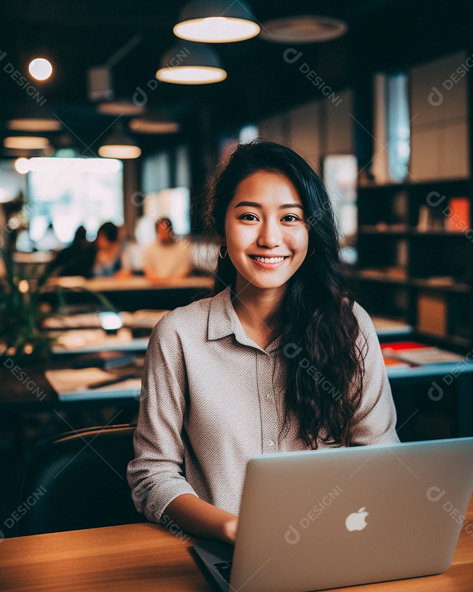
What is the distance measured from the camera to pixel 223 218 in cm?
165

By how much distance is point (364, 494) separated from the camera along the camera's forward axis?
3.15 feet

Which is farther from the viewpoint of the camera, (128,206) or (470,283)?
(128,206)

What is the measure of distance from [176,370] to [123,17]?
254 inches

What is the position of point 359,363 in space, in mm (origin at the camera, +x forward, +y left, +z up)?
(1578, -297, -161)

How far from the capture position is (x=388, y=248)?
611cm

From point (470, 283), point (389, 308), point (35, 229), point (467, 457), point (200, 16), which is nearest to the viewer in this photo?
point (467, 457)

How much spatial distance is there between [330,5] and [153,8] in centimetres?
279

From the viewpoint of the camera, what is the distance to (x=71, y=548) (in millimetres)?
1180

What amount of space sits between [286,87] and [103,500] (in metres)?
6.55

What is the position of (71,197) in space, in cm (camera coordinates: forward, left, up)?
(1580, 396, 236)

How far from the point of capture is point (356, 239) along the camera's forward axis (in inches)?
243

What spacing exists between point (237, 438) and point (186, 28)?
245 centimetres

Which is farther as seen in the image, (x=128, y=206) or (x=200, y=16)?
(x=128, y=206)

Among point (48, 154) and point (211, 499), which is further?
point (48, 154)

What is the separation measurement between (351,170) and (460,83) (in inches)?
64.5

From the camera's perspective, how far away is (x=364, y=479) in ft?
3.13

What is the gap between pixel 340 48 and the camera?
6340mm

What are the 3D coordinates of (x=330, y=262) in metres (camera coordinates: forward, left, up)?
(1.62, -0.23, 0.08)

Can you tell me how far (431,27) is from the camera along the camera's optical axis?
5035 millimetres

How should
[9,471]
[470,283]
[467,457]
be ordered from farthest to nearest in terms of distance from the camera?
[470,283] > [9,471] > [467,457]

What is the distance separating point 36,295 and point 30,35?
6251 millimetres

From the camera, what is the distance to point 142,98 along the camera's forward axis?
35.1ft
